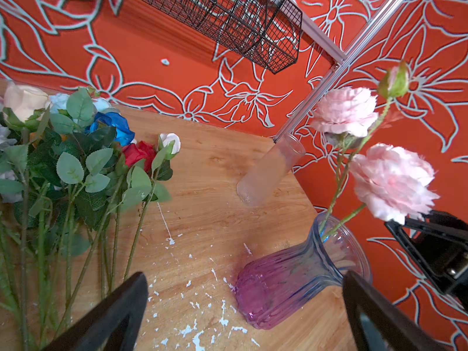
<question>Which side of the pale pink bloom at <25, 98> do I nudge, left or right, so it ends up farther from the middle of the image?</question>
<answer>right</answer>
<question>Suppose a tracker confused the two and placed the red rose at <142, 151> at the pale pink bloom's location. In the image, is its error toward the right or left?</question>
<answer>left</answer>
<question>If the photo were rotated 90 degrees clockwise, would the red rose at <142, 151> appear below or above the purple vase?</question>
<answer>above</answer>
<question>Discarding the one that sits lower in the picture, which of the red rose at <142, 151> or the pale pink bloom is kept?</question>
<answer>the pale pink bloom</answer>
